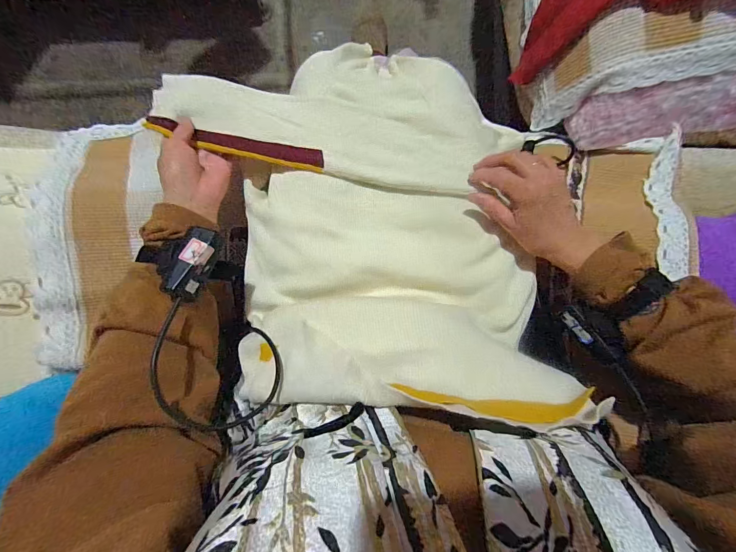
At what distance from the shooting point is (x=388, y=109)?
17.21 inches

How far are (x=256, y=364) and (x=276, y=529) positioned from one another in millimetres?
228

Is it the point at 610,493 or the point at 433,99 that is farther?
the point at 433,99

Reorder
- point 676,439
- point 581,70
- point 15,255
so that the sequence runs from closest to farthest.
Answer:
point 676,439 < point 15,255 < point 581,70

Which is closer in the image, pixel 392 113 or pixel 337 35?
pixel 392 113

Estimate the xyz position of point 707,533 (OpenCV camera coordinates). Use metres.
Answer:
(0.210, 0.159, 0.214)

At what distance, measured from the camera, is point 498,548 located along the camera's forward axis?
168 millimetres

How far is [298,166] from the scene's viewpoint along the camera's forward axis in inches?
16.70

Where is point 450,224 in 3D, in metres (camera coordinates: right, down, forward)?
(0.101, -0.063, 0.425)

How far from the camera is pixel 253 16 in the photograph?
88.0 centimetres

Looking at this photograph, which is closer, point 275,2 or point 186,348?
point 186,348

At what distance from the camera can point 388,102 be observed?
0.439m

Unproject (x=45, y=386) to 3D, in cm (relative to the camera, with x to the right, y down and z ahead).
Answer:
(-37.4, 12.8, 40.2)

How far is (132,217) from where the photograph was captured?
1.409ft

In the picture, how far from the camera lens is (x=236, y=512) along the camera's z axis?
18.5 centimetres

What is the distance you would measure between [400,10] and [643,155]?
0.712 meters

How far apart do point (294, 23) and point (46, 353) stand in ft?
3.024

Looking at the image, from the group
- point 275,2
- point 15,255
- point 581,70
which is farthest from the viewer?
point 275,2

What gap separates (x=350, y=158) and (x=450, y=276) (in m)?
0.190

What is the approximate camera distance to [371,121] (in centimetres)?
43.4

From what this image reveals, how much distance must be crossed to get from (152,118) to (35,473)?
1.153 ft

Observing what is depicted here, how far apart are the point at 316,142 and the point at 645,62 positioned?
15.23 inches

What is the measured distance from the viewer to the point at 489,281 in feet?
1.356
